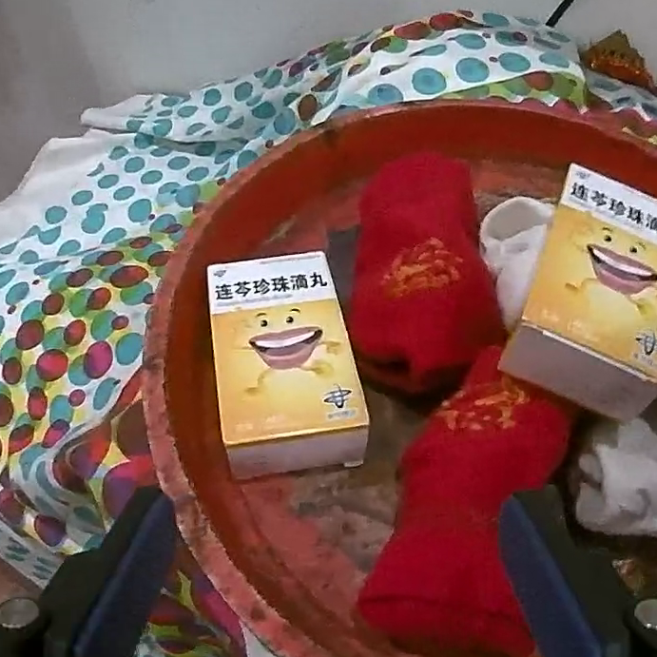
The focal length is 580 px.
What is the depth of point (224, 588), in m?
0.153
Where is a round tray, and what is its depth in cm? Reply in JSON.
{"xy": [289, 550], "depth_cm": 19.6}
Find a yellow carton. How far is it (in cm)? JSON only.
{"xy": [284, 369], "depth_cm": 20.8}
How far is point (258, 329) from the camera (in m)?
0.218
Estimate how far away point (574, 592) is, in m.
0.077
